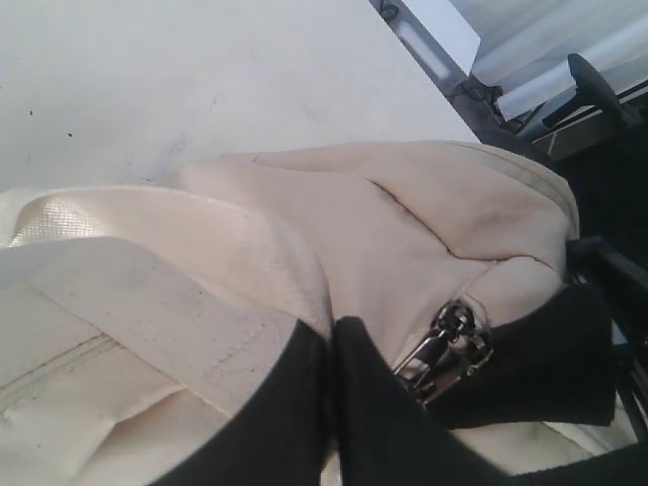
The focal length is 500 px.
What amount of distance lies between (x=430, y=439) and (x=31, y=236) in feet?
0.825

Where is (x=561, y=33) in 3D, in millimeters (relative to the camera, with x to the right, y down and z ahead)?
(1087, -849, 2288)

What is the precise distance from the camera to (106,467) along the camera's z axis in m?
0.223

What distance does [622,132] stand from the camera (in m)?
1.245

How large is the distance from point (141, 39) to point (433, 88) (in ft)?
1.148

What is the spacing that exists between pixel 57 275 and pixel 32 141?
3.26 inches

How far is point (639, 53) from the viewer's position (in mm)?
2155

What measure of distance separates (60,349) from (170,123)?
6.65 inches

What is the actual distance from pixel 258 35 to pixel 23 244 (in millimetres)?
272

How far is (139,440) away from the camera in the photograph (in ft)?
0.761

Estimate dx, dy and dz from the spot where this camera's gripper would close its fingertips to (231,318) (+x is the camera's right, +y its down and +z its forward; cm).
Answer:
(-4.9, 1.9, 14.1)

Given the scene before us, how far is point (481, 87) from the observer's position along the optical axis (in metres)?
2.642

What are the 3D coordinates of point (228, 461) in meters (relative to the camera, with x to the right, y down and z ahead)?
(-0.012, 0.030, 0.063)

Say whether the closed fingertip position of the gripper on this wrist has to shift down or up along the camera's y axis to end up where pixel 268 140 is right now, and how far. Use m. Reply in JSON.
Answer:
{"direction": "up", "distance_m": 0.096}

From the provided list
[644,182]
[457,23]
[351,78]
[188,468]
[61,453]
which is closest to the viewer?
[188,468]

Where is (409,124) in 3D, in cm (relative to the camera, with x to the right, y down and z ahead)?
(9.3, -10.2, 52.8)

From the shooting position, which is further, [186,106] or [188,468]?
[186,106]

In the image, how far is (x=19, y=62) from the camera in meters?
0.300

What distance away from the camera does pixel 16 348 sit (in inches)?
9.16

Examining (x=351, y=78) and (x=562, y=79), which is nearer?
(x=351, y=78)

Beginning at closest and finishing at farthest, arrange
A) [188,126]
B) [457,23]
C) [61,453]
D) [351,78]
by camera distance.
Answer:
[61,453], [188,126], [351,78], [457,23]

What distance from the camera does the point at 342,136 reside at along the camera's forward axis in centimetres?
45.3

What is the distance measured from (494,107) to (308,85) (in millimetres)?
2411

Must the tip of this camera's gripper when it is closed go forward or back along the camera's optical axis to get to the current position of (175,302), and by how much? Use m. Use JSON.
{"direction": "forward", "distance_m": 0.144}

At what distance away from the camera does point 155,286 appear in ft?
0.875

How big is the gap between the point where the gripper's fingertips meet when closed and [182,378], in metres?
0.149

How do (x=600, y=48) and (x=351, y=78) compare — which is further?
(x=600, y=48)
